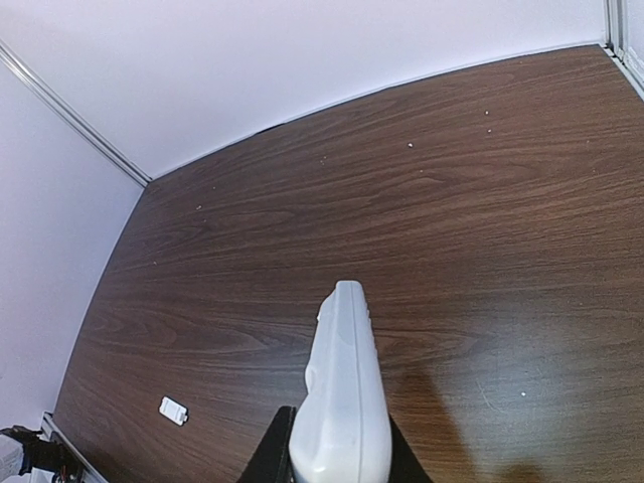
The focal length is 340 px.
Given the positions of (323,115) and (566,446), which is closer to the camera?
(566,446)

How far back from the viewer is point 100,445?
416 mm

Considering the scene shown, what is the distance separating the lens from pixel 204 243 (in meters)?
0.55

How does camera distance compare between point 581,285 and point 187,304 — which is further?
point 187,304

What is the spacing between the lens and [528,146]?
1.098ft

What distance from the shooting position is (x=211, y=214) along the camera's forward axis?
59.0cm

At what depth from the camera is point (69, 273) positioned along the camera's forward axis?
2.287 feet

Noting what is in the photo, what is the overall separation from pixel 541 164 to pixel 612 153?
8.8cm

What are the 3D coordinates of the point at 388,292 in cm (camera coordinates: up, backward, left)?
(-5.2, -33.1, -6.2)

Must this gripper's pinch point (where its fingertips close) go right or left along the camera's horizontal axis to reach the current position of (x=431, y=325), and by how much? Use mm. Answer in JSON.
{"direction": "right", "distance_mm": 92}

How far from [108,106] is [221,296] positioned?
25.09 inches

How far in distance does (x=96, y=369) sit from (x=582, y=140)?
86.4cm

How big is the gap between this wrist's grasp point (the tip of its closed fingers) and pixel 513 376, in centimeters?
20.8

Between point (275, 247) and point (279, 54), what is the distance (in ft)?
1.16

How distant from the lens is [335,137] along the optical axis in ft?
1.73

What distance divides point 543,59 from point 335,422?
55.8 centimetres

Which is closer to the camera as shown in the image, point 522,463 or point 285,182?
point 522,463

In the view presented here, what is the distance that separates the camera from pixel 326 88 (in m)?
0.59

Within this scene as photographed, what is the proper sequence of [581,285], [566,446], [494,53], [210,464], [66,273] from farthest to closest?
[66,273], [494,53], [210,464], [581,285], [566,446]

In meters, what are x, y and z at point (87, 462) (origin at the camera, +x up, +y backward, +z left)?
(-0.395, -0.409, 0.425)

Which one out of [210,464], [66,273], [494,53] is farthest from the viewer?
[66,273]

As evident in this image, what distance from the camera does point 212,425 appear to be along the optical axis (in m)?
0.34

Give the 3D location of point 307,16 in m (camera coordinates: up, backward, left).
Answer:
(0.364, -0.476, 0.031)

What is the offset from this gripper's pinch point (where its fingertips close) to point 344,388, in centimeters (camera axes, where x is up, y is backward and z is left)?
(2.0, 1.8, -0.3)

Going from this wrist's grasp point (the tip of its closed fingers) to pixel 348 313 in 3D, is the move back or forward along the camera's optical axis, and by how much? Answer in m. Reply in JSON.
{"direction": "forward", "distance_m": 0.029}

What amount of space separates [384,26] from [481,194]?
0.33 metres

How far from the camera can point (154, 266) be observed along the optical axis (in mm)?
604
